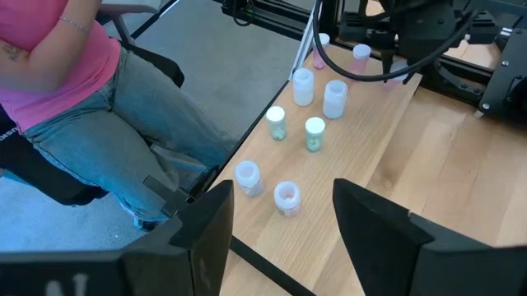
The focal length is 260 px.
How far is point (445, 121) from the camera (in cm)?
45.6
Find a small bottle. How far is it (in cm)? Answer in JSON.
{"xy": [286, 189], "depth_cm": 33.3}
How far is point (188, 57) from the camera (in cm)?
193.7
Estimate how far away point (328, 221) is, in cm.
36.3
